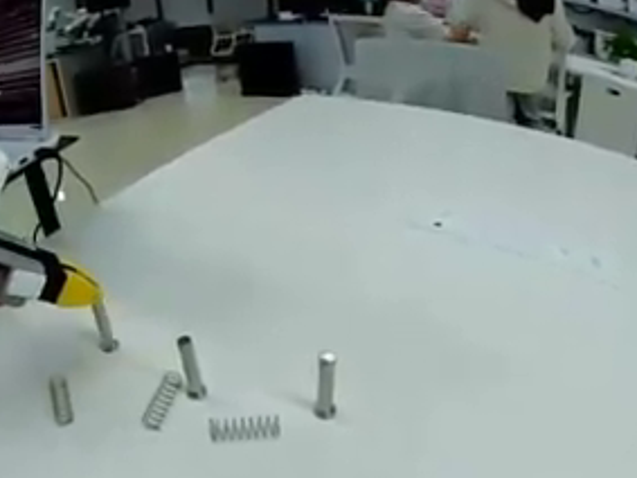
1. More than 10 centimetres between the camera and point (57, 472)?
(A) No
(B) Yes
(B) Yes
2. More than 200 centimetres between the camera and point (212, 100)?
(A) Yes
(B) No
(A) Yes
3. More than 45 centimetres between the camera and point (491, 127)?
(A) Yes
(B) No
(A) Yes
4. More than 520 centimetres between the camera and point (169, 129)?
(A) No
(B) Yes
(A) No
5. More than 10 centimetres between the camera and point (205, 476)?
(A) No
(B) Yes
(B) Yes
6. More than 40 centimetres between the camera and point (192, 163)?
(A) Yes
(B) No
(A) Yes
